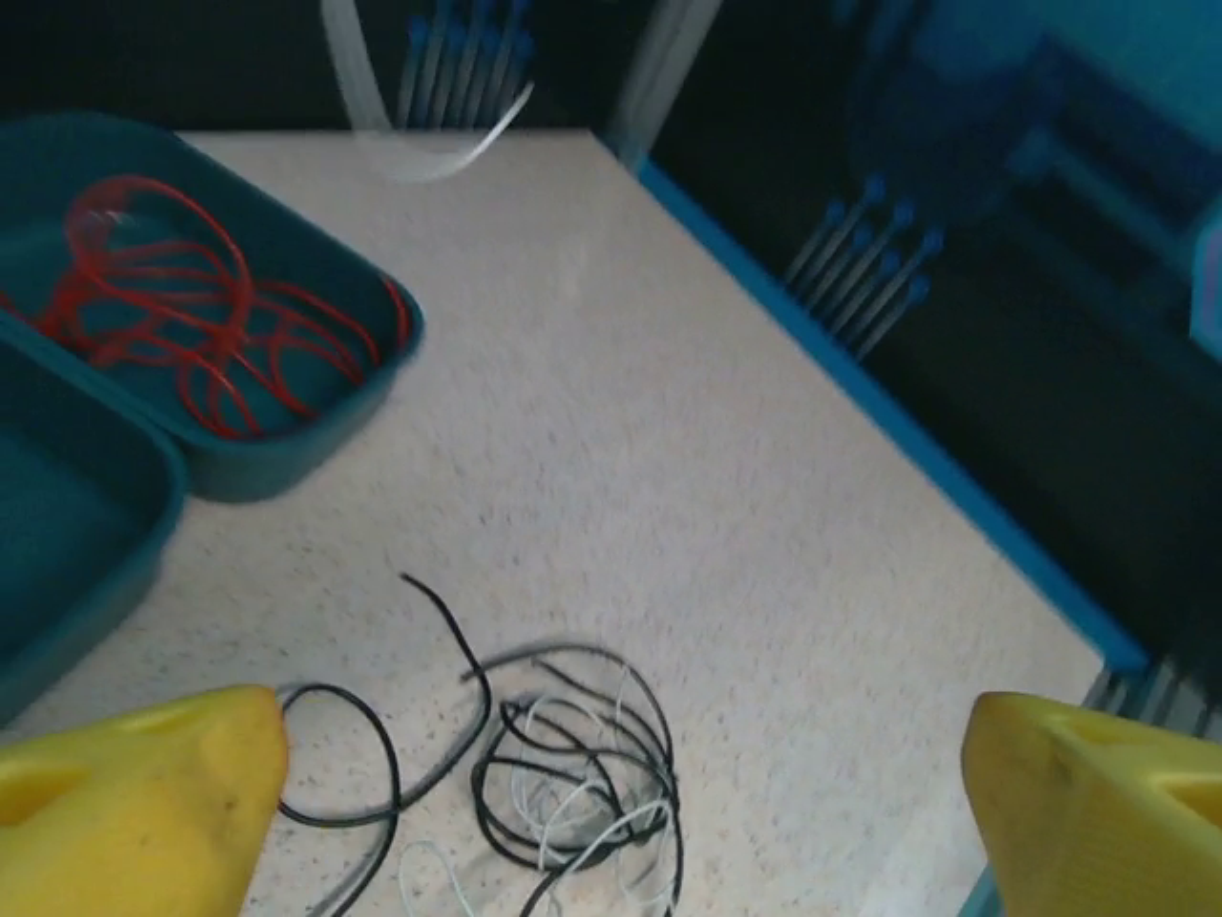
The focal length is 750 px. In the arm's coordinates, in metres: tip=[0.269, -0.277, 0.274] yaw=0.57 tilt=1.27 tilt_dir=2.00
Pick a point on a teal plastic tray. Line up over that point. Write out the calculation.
Teal plastic tray: at (90, 476)
Going straight down, the gripper lands: below the picture
Offset right in the picture ≈ -0.161 m
Offset up in the picture ≈ 0.188 m
Picture right, in the arm's axes = (cos(yaw), sin(yaw)) = (cos(0.57), sin(0.57)) = (0.842, 0.540)
Picture up, in the arm's axes = (-sin(yaw), cos(yaw)) = (-0.540, 0.842)
Move = offset right · picture right + offset up · picture up = -0.161 · (0.842, 0.540) + 0.188 · (-0.540, 0.842) = (-0.237, 0.071) m
Goal = tip + move = (0.269, -0.277) + (-0.237, 0.071) = (0.032, -0.206) m
Distance to move = √((-0.237)² + 0.071²) = 0.247 m
Lined up to begin with (within 0.02 m)? 0.247 ≥ 0.02, so no
